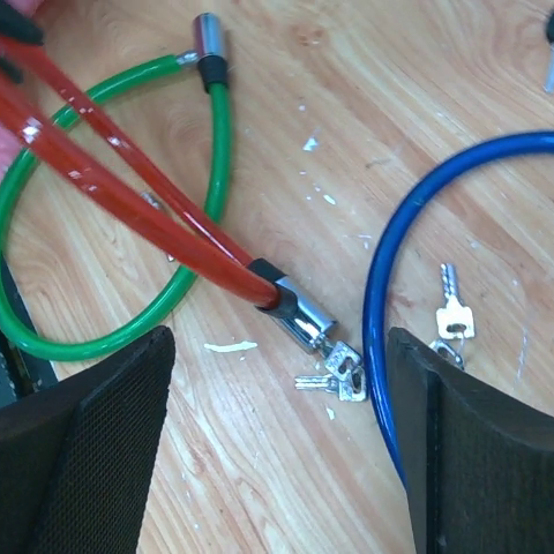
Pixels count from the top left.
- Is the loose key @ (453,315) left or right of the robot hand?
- right
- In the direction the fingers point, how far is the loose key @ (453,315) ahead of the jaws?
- 7.0 cm
